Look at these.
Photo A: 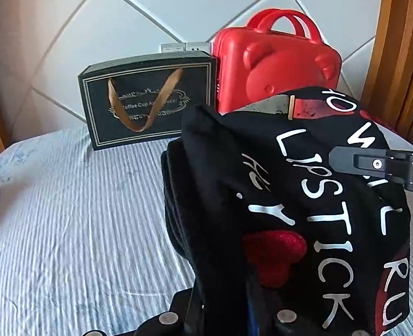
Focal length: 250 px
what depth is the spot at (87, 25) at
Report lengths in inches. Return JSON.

{"value_in": 24.9}

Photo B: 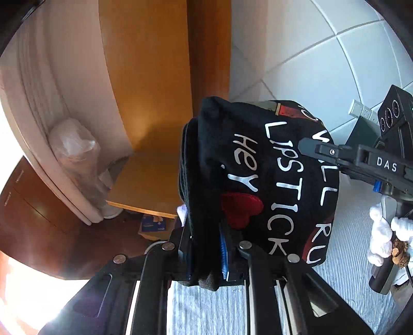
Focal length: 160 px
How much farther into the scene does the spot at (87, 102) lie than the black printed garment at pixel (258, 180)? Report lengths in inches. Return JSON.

{"value_in": 19.9}

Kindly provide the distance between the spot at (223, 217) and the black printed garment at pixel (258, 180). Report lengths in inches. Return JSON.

{"value_in": 1.6}

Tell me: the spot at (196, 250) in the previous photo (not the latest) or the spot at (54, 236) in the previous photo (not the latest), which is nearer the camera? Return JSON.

{"value": "spot at (196, 250) in the previous photo (not the latest)"}

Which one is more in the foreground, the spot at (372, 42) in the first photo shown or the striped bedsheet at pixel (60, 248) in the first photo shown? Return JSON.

{"value": "striped bedsheet at pixel (60, 248) in the first photo shown"}

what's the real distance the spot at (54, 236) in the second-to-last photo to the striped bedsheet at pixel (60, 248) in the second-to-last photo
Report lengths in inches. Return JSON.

{"value_in": 0.8}

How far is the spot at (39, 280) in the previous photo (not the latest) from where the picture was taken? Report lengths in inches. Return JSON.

{"value_in": 7.3}

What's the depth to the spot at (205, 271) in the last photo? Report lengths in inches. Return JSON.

{"value_in": 3.4}

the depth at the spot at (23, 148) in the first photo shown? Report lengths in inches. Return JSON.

{"value_in": 16.2}

